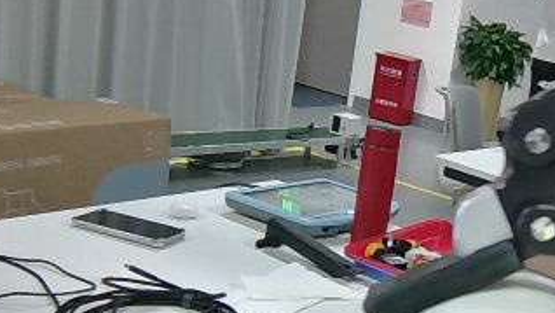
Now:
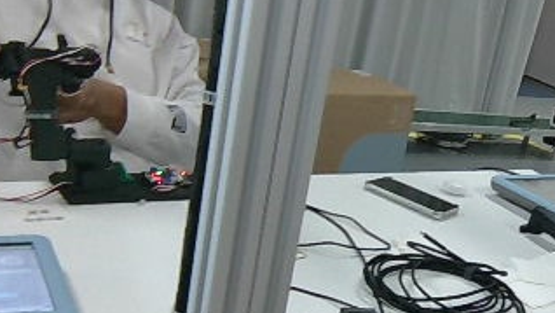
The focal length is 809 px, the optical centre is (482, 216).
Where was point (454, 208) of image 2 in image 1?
[180, 233]
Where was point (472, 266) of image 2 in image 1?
[189, 293]
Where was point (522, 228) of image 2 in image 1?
[259, 243]
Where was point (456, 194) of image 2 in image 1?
[184, 218]
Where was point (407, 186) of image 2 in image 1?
[125, 216]
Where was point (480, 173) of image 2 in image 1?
[217, 191]
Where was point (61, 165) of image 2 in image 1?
out of view
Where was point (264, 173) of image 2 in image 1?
out of view
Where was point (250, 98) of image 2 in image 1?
out of view
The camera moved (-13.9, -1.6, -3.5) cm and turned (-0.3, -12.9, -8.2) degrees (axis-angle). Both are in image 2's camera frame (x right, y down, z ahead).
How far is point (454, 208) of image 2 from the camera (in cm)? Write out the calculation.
Same point in image 1: (180, 233)
Lens distortion: small
Without the rotation = (180, 233) rotated by (0.3, 12.9, 8.2) degrees = (375, 200)
Disparity in x = 375 - 454 = -79 px
Pixels from centre = 375 - 482 = -107 px
Depth = (focal length * move right - pixels from centre * move ahead) / disparity = (809 * (-13.9) - (-107) * (-3.5)) / (-79) = (-11245.1 - 374.5) / (-79) = -11619.6 / (-79) = 147.1 cm
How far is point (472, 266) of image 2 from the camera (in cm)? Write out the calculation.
Same point in image 1: (189, 293)
Lens distortion: small
Without the rotation = (189, 293) rotated by (0.3, 12.9, 8.2) degrees = (375, 257)
Disparity in x = 375 - 472 = -97 px
Pixels from centre = 375 - 482 = -107 px
Depth = (focal length * move right - pixels from centre * move ahead) / disparity = (809 * (-13.9) - (-107) * (-3.5)) / (-97) = (-11245.1 - 374.5) / (-97) = -11619.6 / (-97) = 119.8 cm
